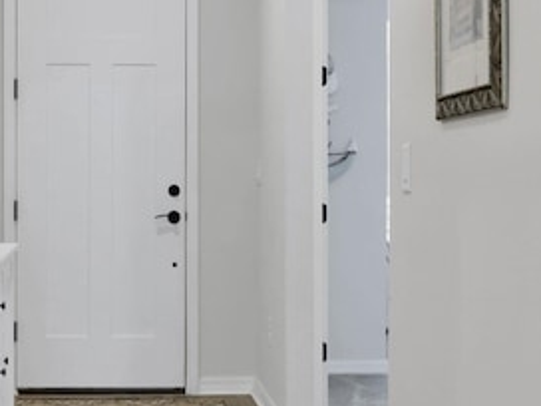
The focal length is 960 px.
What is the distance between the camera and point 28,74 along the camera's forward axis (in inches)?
195

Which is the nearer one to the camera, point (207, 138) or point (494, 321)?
point (494, 321)

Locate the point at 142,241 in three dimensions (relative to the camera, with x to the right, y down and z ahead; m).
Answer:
(-0.68, 0.21, 5.05)

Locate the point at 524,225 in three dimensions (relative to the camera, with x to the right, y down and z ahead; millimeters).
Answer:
(440, 40, 1764)

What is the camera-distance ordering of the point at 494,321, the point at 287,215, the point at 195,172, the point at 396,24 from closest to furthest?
the point at 494,321
the point at 396,24
the point at 287,215
the point at 195,172

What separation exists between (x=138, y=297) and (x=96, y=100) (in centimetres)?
107

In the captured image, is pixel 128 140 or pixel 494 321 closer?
pixel 494 321

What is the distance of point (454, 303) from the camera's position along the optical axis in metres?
2.12

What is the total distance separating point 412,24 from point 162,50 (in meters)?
2.78

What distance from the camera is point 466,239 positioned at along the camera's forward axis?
2.05 m

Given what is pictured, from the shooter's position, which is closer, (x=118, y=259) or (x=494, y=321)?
(x=494, y=321)

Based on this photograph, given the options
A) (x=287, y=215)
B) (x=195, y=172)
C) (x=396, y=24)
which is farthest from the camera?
(x=195, y=172)

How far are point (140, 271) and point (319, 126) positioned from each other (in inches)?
54.1

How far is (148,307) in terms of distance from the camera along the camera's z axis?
506 centimetres

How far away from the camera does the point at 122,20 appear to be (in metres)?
5.04

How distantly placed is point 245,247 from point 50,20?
5.19 ft

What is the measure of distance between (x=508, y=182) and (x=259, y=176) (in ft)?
10.5

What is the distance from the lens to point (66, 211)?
197 inches

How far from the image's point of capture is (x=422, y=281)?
2341 mm

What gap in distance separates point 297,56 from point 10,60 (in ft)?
5.35

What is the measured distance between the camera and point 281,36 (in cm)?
438

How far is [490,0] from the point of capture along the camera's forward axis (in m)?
1.91

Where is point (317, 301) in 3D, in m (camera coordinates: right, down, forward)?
(0.20, 0.43, 4.26)
